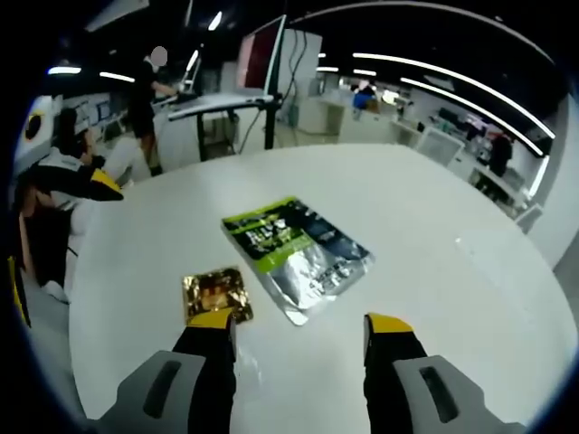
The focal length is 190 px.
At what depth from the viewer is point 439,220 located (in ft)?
0.999

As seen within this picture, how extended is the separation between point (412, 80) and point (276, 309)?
4.557 meters

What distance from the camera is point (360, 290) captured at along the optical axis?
18.2cm

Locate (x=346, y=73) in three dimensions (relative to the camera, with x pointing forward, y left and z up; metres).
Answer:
(3.311, -1.060, 3.556)

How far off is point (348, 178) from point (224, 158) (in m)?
0.281

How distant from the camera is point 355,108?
2.166 meters

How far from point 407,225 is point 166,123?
5.507ft

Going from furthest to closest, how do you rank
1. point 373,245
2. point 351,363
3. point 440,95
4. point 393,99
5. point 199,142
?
point 393,99
point 440,95
point 199,142
point 373,245
point 351,363

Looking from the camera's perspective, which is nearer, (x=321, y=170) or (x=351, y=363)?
(x=351, y=363)

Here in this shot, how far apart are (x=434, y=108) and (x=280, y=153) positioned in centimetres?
415.4

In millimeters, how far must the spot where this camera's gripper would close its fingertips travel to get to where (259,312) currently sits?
59

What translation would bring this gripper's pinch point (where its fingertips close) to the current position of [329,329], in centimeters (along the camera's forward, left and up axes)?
(2.1, -1.3, -3.5)

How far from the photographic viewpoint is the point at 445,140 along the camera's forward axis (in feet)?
3.619

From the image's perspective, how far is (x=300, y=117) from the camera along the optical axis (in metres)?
3.123

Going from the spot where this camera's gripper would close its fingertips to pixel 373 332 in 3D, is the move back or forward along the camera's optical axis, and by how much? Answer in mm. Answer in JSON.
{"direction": "back", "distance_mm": 48}

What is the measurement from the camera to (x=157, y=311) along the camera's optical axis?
0.132 meters

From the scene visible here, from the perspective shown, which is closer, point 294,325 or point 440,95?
point 294,325

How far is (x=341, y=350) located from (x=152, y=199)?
0.355 m

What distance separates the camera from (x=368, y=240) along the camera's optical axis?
0.241 m

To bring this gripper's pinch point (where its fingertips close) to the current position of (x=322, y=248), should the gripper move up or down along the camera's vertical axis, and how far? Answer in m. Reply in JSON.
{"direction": "up", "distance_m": 0.030}

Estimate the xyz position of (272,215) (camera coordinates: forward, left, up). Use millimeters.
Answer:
(254, 38, 14)

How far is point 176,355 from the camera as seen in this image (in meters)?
0.050

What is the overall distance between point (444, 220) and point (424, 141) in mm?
1266

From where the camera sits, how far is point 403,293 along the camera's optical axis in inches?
7.14

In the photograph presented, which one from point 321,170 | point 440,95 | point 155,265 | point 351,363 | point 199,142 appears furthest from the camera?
point 440,95

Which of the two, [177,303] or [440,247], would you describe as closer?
[177,303]

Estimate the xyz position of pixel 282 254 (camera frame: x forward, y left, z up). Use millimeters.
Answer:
(204, 20, -31)
